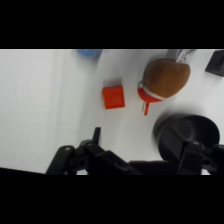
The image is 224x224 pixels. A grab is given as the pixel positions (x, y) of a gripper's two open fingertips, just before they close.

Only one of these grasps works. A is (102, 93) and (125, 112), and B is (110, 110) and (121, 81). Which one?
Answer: B

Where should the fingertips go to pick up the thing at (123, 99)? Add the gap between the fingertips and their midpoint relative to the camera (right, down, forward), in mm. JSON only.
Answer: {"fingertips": [[100, 98], [126, 94]], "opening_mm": 78, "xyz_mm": [3, -49, 349]}

